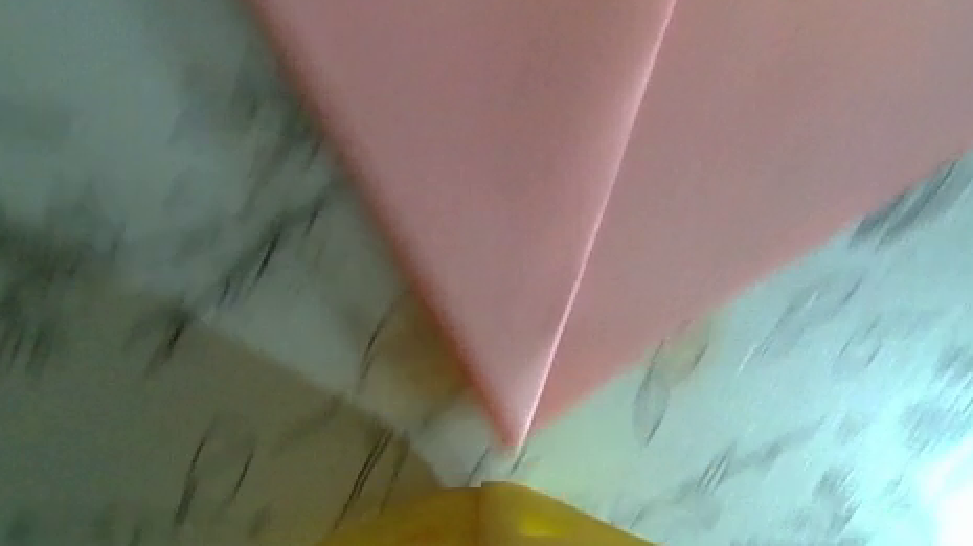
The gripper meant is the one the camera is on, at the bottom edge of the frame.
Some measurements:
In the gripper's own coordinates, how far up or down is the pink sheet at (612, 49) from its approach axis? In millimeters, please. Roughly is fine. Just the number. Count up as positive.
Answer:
53
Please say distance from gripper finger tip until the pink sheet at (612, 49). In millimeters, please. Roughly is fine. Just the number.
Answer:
55
